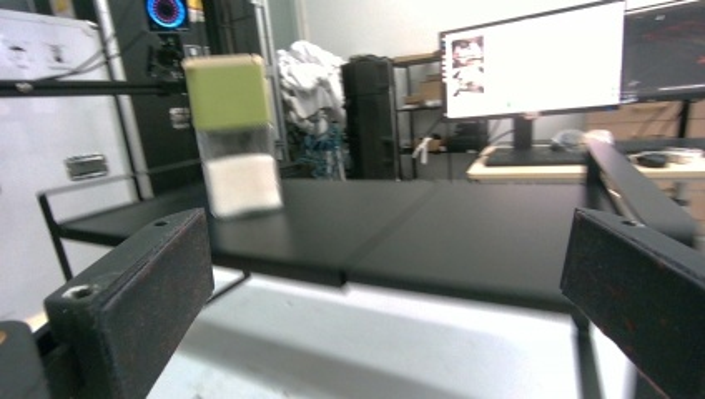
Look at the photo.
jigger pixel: Jigger not found.
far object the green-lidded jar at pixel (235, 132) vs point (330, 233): The green-lidded jar at pixel (235, 132).
